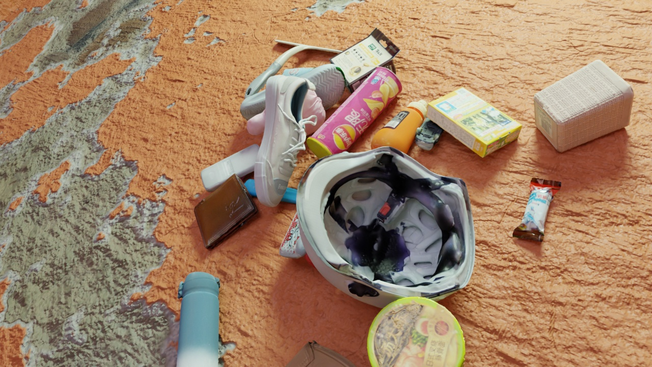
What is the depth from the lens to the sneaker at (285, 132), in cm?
84.7
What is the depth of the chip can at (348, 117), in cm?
90.8
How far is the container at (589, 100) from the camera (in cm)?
73.6
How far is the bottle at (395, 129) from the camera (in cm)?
85.7
